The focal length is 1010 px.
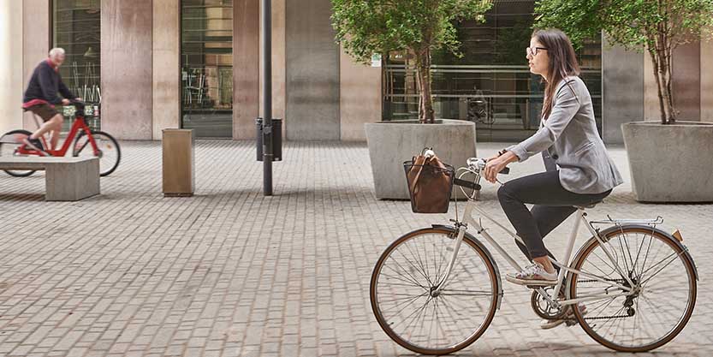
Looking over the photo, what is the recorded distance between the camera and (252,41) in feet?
90.4

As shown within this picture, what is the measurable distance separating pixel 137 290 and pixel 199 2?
21501 millimetres

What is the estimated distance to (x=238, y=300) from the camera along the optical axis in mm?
6953

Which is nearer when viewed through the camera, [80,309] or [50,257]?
[80,309]

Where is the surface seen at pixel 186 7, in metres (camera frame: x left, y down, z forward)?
(4.69, -4.71, 27.91)

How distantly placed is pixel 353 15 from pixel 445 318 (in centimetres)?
904

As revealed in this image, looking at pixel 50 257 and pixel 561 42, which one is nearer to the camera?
pixel 561 42

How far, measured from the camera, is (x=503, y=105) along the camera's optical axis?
1077 inches

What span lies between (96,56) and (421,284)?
78.9 feet

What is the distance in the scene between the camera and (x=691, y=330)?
19.7 ft

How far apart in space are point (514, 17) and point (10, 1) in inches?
536

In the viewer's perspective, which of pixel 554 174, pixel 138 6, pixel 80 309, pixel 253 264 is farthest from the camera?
pixel 138 6

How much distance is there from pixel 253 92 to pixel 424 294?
22604mm

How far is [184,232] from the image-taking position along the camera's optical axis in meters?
10.4

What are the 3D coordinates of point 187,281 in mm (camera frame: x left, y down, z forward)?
(1289, 781, 7711)

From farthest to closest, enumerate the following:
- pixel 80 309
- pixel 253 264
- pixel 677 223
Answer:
pixel 677 223
pixel 253 264
pixel 80 309

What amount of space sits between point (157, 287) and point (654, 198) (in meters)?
7.63

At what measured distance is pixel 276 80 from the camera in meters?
27.5

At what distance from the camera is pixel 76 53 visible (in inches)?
1099

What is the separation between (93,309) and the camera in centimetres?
668

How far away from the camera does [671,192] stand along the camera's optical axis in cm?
1288

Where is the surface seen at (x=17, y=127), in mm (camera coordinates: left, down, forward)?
(9275, -1382, 27750)

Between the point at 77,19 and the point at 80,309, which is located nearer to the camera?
the point at 80,309
